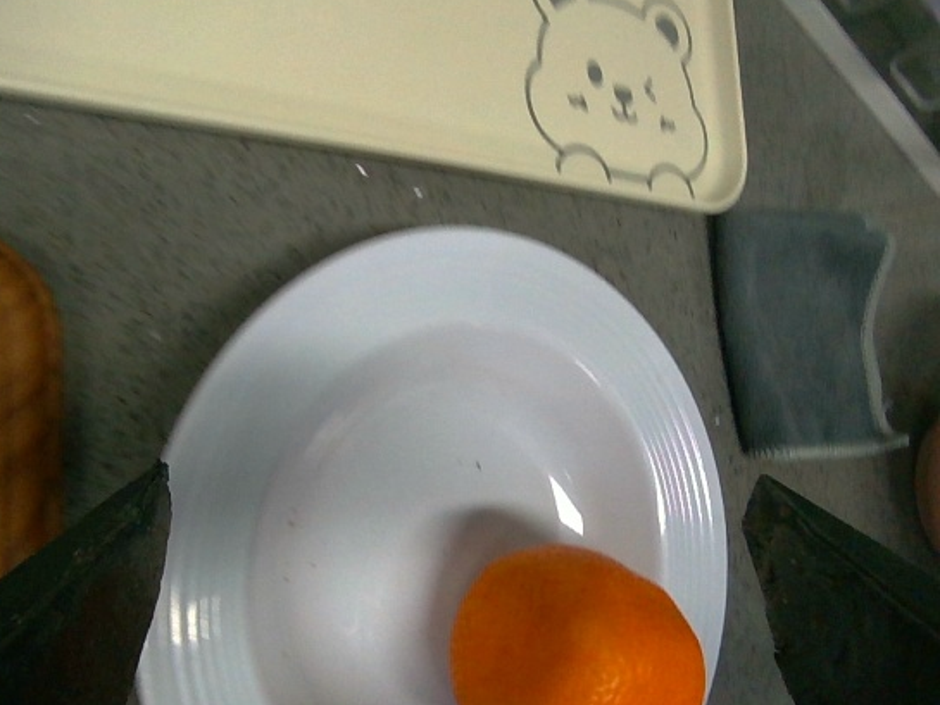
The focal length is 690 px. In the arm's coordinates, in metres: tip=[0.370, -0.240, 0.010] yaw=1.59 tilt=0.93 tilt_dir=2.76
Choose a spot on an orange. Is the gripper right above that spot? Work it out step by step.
Orange: pixel (578, 669)
Spot straight below the gripper: (242, 537)
Offset right in the image ≈ 0.081 m
Offset up in the image ≈ -0.033 m
Image right, in the arm's axes = (cos(yaw), sin(yaw)) = (cos(1.59), sin(1.59)) = (-0.019, 1.000)
Image up, in the arm's axes = (-sin(yaw), cos(yaw)) = (-1.000, -0.019)
Move = offset right × image right + offset up × image up = 0.081 × (-0.019, 1.000) + (-0.033) × (-1.000, -0.019) = (0.031, 0.082) m
Goal = tip + move = (0.370, -0.240) + (0.031, 0.082) = (0.401, -0.158) m
Distance to move = √(0.031² + 0.082²) = 0.088 m
Lined up (within 0.02 m)? 0.088 ≥ 0.02, so no
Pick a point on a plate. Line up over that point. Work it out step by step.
Plate: pixel (447, 402)
Spot straight below the gripper: (242, 537)
Offset right in the image ≈ 0.073 m
Offset up in the image ≈ 0.051 m
Image right, in the arm's axes = (cos(yaw), sin(yaw)) = (cos(1.59), sin(1.59)) = (-0.019, 1.000)
Image up, in the arm's axes = (-sin(yaw), cos(yaw)) = (-1.000, -0.019)
Move = offset right × image right + offset up × image up = 0.073 × (-0.019, 1.000) + 0.051 × (-1.000, -0.019) = (-0.052, 0.072) m
Goal = tip + move = (0.370, -0.240) + (-0.052, 0.072) = (0.318, -0.168) m
Distance to move = √((-0.052)² + 0.072²) = 0.089 m
Lined up to begin with (within 0.02 m)? 0.089 ≥ 0.02, so no
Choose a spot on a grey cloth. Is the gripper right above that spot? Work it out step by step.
Grey cloth: pixel (799, 276)
Spot straight below the gripper: (242, 537)
Offset right in the image ≈ 0.279 m
Offset up in the image ≈ 0.144 m
Image right, in the arm's axes = (cos(yaw), sin(yaw)) = (cos(1.59), sin(1.59)) = (-0.019, 1.000)
Image up, in the arm's axes = (-sin(yaw), cos(yaw)) = (-1.000, -0.019)
Move = offset right × image right + offset up × image up = 0.279 × (-0.019, 1.000) + 0.144 × (-1.000, -0.019) = (-0.149, 0.276) m
Goal = tip + move = (0.370, -0.240) + (-0.149, 0.276) = (0.221, 0.036) m
Distance to move = √((-0.149)² + 0.276²) = 0.314 m
Lined up (within 0.02 m)? 0.314 ≥ 0.02, so no
